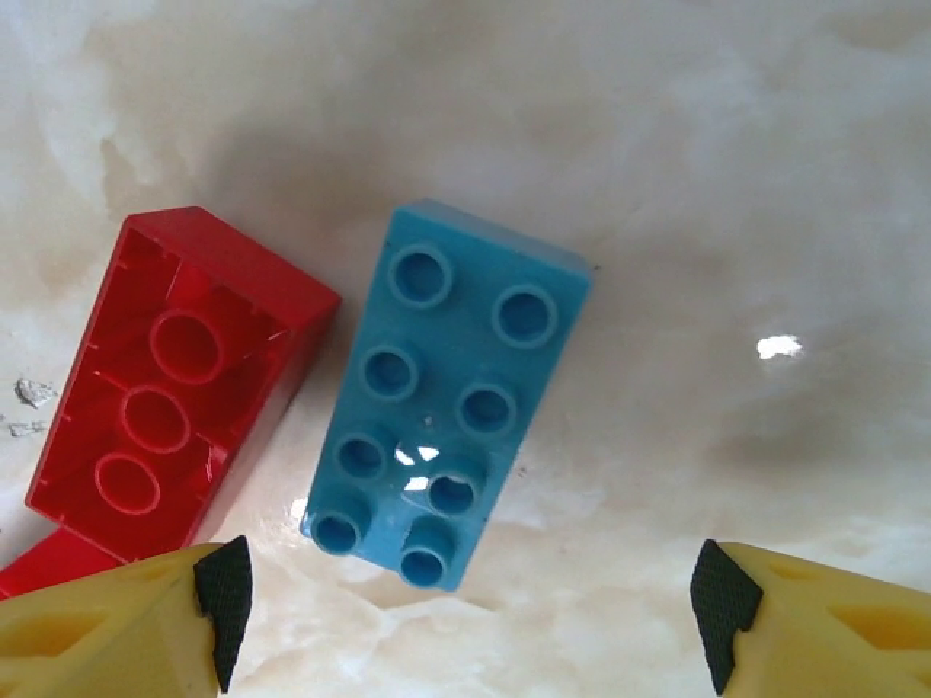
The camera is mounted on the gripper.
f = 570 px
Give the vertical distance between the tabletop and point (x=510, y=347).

Approx. 0.016 m.

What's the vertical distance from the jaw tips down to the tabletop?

Approx. 0.027 m.

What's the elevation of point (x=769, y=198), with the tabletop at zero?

Approx. 0.000 m.

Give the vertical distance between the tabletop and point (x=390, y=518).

Approx. 0.015 m.

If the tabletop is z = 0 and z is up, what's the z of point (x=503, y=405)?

Approx. 0.016 m.

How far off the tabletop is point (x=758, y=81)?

Approx. 0.000 m.

